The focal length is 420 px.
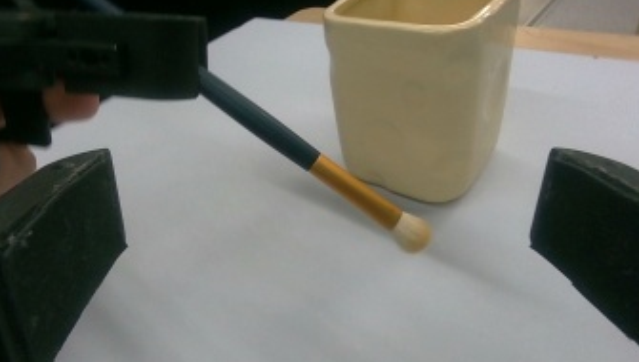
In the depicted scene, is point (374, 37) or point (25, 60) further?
point (374, 37)

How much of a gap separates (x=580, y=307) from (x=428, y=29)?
143mm

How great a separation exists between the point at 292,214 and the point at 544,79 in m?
0.24

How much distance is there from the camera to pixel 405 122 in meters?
0.22

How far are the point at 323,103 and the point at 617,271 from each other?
307 millimetres

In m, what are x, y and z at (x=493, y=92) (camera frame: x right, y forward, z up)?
(0.090, 0.219, 0.046)

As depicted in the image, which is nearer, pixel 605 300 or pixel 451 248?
pixel 605 300

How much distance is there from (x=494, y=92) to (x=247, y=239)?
16.4 cm

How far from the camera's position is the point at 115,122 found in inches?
15.63

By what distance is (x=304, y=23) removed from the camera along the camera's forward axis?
52.8 cm

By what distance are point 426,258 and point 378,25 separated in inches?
4.82

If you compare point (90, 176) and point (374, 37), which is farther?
point (374, 37)

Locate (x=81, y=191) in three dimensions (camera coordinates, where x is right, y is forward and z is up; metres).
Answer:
(-0.038, 0.064, -0.002)

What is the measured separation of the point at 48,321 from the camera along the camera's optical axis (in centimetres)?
6.1

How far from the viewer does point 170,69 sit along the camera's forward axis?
11.4 cm

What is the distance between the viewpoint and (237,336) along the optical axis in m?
0.21

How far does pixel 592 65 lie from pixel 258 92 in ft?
0.94

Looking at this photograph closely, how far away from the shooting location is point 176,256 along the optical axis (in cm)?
25.3

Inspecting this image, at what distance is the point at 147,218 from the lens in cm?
28.3

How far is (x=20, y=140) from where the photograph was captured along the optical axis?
0.14 meters

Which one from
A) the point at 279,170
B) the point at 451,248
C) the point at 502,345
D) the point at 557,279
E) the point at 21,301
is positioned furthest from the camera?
the point at 279,170

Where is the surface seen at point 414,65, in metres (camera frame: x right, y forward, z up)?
(0.044, 0.193, 0.053)

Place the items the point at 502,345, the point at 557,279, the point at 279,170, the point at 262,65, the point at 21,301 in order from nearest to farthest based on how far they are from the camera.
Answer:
1. the point at 21,301
2. the point at 502,345
3. the point at 557,279
4. the point at 279,170
5. the point at 262,65
